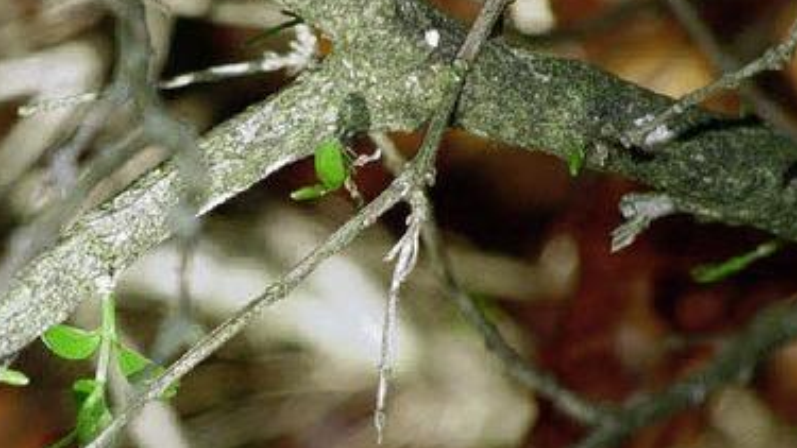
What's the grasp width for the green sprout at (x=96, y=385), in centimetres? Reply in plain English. About 1.9 centimeters across.
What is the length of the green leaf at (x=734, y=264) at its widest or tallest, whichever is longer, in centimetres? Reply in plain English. My estimate is 1.4 centimeters.
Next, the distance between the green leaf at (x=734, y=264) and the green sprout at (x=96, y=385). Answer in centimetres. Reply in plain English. They're about 10.9 centimeters apart.
